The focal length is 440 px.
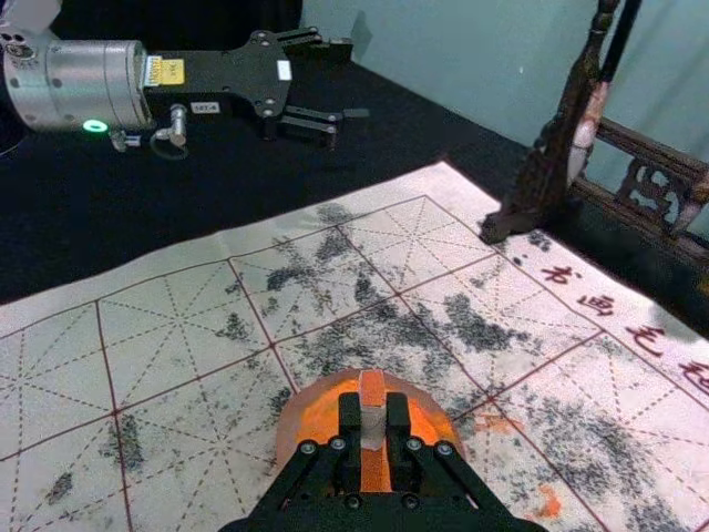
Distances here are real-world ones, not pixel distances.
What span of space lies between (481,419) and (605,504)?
0.068 m

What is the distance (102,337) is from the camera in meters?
0.294

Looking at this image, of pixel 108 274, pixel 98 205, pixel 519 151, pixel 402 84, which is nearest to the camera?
pixel 108 274

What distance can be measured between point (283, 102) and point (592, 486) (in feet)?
0.930

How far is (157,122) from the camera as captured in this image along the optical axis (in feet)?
0.979

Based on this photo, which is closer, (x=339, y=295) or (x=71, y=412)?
(x=71, y=412)

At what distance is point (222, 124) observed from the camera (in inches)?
21.34

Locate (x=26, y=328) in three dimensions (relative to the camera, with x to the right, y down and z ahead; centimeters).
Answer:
(-22.7, 4.3, 30.1)

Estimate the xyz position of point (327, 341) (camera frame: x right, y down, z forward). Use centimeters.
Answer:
(-1.6, 5.0, 29.0)

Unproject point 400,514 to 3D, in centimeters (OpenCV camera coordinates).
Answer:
(1.2, 6.0, 10.5)

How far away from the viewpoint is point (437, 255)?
35.4cm

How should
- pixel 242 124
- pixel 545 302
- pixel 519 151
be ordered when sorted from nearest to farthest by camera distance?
1. pixel 545 302
2. pixel 519 151
3. pixel 242 124

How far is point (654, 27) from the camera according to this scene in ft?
1.145

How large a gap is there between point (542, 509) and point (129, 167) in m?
0.473

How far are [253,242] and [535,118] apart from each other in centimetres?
33.3

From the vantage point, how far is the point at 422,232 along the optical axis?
37.7 centimetres

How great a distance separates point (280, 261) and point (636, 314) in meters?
0.262

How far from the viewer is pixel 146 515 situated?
8.32 inches

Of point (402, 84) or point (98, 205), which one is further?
point (402, 84)

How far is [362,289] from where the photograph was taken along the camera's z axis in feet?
1.068

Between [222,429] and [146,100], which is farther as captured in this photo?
[146,100]

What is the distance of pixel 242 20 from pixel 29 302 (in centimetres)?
71.7

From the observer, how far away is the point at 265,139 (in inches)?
11.59
